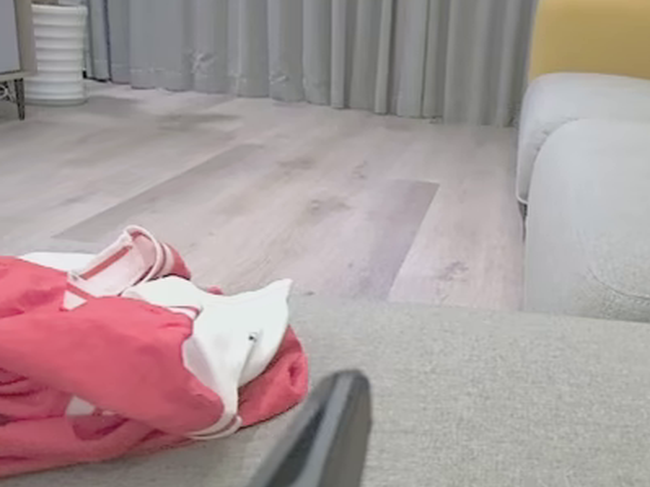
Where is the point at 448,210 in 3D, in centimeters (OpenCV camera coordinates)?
(34.5, -9.3, 223.2)

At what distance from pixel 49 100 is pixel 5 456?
329.3cm

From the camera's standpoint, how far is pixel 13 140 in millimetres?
2761

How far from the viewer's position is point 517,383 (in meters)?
0.390

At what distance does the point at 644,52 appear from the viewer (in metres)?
2.728

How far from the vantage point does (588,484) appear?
0.992ft

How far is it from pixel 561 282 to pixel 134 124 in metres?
2.580

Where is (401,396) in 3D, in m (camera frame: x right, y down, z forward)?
(0.036, 0.073, 0.378)

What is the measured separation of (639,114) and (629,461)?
1561 millimetres

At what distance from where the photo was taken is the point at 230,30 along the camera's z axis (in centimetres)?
398.4

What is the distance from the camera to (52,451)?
31.4cm

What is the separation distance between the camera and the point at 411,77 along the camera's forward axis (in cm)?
384.7

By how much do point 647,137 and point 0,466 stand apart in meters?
1.269

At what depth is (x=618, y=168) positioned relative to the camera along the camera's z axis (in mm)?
1088

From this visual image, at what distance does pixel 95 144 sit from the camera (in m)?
2.793

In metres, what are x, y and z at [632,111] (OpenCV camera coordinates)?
(0.702, -0.312, 1.769)
